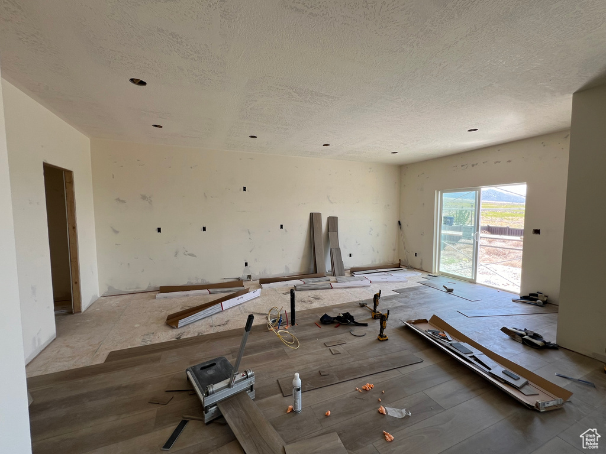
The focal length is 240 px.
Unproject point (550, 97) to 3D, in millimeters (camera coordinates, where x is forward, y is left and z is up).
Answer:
(2678, -2734, 1431)

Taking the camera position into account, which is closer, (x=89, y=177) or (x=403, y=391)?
(x=403, y=391)

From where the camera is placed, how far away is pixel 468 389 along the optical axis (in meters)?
2.10

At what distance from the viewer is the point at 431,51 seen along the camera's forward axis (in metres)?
1.89

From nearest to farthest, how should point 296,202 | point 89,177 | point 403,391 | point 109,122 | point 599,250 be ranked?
point 403,391 < point 599,250 < point 109,122 < point 89,177 < point 296,202

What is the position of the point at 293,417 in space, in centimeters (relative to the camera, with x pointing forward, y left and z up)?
(181, 7, -143)

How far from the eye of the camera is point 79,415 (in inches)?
71.7

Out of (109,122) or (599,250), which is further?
(109,122)

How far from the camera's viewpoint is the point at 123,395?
2.02 metres

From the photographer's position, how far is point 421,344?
282 cm

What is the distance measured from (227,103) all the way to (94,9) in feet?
4.50

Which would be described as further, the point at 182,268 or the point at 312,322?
the point at 182,268

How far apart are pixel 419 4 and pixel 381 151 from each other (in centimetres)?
379

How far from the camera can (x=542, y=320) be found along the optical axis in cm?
339

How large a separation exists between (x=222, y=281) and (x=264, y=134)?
3108 millimetres

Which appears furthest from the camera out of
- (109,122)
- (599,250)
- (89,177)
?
(89,177)

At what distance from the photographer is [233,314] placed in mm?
3631

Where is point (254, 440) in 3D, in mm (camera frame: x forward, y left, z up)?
(1574, 318, -1392)

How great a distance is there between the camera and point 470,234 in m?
5.26

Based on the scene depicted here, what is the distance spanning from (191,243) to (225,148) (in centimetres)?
206

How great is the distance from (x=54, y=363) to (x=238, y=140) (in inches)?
147

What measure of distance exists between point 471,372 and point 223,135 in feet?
14.7

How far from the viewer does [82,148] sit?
3.91 metres
